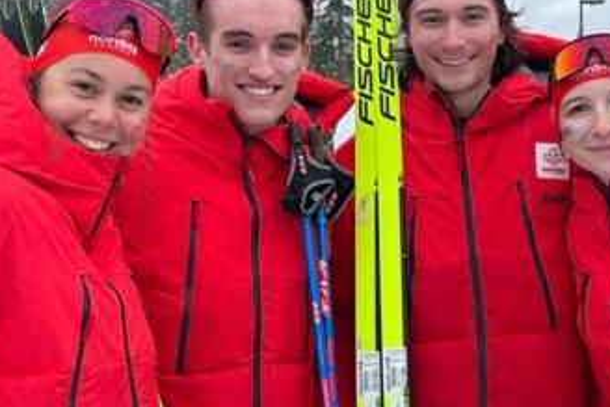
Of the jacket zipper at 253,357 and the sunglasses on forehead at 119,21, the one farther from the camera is the jacket zipper.
